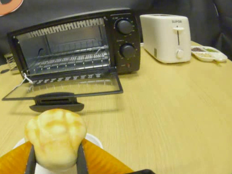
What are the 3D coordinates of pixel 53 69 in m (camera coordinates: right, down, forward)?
(-0.188, -0.063, 0.411)

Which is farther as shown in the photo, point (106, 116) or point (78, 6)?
point (78, 6)

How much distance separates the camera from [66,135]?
0.390 feet

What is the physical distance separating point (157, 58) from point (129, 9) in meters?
0.213

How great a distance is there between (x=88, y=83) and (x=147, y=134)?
0.726ft

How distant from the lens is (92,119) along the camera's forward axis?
25.8cm

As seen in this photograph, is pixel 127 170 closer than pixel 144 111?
Yes

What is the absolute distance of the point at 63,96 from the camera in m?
0.254

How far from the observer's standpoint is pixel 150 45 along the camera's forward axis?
1.646ft

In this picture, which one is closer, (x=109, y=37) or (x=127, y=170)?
(x=127, y=170)

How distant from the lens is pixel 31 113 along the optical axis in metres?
0.268

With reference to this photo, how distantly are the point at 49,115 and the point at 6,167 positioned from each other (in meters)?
0.074

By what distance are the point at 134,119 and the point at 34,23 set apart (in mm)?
731

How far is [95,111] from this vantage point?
0.277 meters

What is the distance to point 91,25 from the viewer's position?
1.054 ft

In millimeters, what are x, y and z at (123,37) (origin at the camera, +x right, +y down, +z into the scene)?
(25, -133, 331)

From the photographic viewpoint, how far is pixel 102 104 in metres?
0.297
